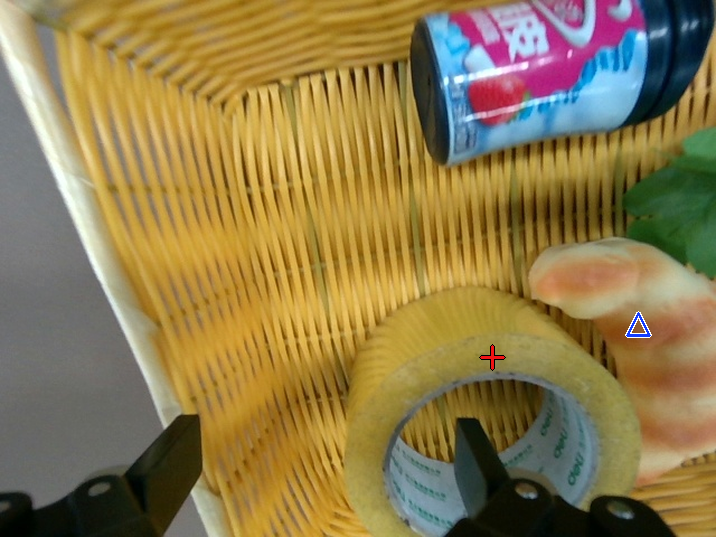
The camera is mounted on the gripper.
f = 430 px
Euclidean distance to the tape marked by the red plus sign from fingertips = 65 mm
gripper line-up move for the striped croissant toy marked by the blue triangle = right 118 mm; up 38 mm
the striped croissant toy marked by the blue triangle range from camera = 165 mm
